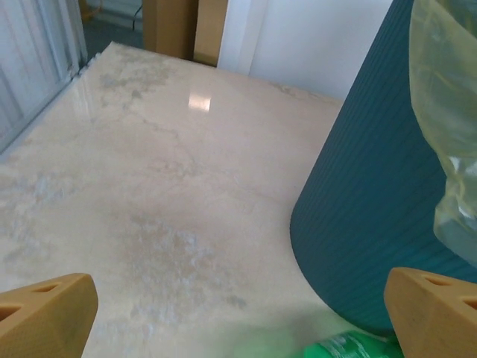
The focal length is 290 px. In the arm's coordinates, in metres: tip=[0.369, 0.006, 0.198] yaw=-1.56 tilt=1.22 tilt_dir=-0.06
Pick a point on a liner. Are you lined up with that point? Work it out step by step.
Liner: at (447, 112)
Where the gripper would land if lowered straight down: below the image
Offset right in the image ≈ 0.082 m
Offset up in the image ≈ 0.064 m
Image right, in the arm's axes = (cos(yaw), sin(yaw)) = (cos(-1.56), sin(-1.56)) = (0.011, -1.000)
Image up, in the arm's axes = (-sin(yaw), cos(yaw)) = (1.000, 0.011)
Move = offset right × image right + offset up × image up = 0.082 × (0.011, -1.000) + 0.064 × (1.000, 0.011) = (0.065, -0.081) m
Target = tip + move = (0.369, 0.006) + (0.065, -0.081) = (0.434, -0.075) m
Distance to move = √(0.065² + (-0.081)²) = 0.104 m
Lined up (within 0.02 m)? 0.104 ≥ 0.02, so no
